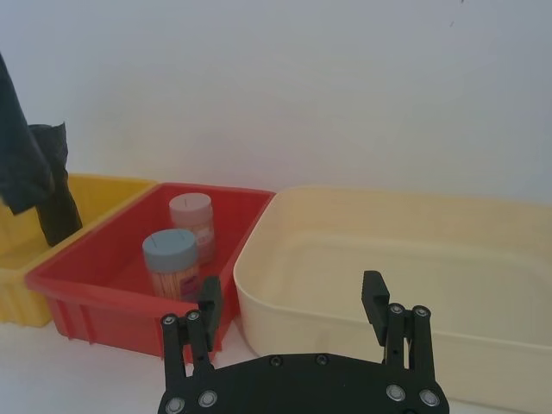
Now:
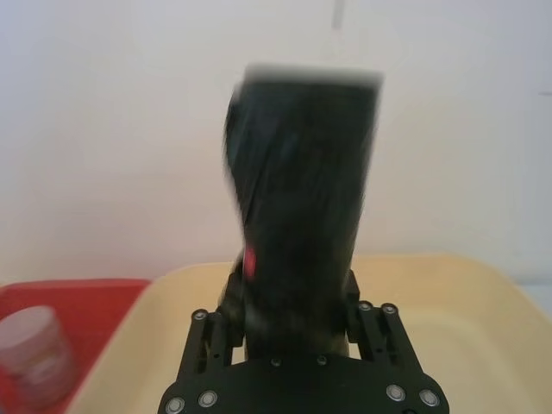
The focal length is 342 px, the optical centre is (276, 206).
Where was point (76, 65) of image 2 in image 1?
[240, 15]
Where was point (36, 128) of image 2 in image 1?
[197, 64]
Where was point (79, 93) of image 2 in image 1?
[237, 38]
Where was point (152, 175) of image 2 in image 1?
[280, 112]
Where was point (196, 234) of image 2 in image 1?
[305, 166]
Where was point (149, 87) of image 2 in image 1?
[293, 37]
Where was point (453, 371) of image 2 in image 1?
[522, 292]
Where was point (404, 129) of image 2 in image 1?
[503, 92]
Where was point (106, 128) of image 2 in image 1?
[252, 69]
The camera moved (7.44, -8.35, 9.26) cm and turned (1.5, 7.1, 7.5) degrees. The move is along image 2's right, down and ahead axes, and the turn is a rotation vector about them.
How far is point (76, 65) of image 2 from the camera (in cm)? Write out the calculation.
Match in image 1: (240, 15)
Lens distortion: small
With the camera's turn undone = (240, 15) rotated by (-1.5, -7.1, -7.5) degrees = (173, 31)
Disparity in x = 173 - 76 = 97 px
Pixels from centre = 173 - 276 = -103 px
Depth = (focal length × move right - pixels from centre × move ahead) / disparity = (342 × 7.44 - (-103) × 9.26) / 97 = (2544.48 - (-953.78)) / 97 = 3498.26 / 97 = 36.1 cm
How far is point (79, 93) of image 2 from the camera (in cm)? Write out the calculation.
Match in image 1: (237, 38)
Lens distortion: small
With the camera's turn undone = (237, 38) rotated by (-1.5, -7.1, -7.5) degrees = (173, 54)
Disparity in x = 173 - 79 = 94 px
Pixels from centre = 173 - 276 = -103 px
Depth = (focal length × move right - pixels from centre × move ahead) / disparity = (342 × 7.44 - (-103) × 9.26) / 94 = (2544.48 - (-953.78)) / 94 = 3498.26 / 94 = 37.2 cm
